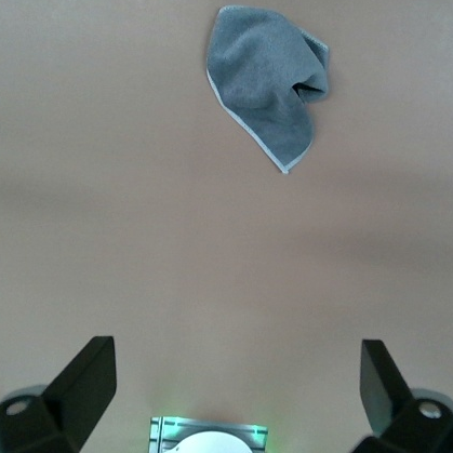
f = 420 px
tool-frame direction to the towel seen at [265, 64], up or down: Up.
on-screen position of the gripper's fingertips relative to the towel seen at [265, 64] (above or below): Below.
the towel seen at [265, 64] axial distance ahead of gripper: 14.4 inches.
